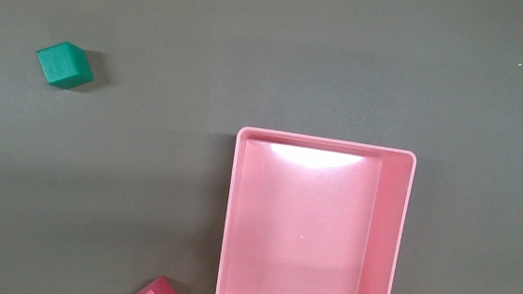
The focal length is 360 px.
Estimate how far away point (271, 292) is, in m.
0.599
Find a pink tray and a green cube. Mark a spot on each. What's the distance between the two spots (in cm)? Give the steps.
Pink tray: pixel (319, 204), depth ~ 58.2 cm
Green cube: pixel (65, 65), depth ~ 51.1 cm
Offset in the image plane ~ 42.5 cm
Depth offset = 58.2 - 51.1 = 7.1 cm
Distance = sqrt(offset in the image plane**2 + depth offset**2) = sqrt(42.5**2 + 7.1**2) = 43.1 cm
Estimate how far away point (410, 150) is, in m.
0.575
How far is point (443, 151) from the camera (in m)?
0.575
